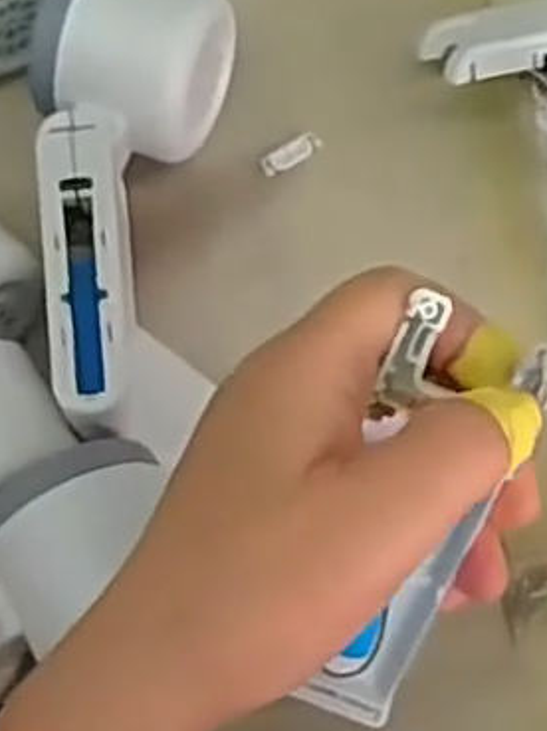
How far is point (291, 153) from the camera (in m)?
0.439
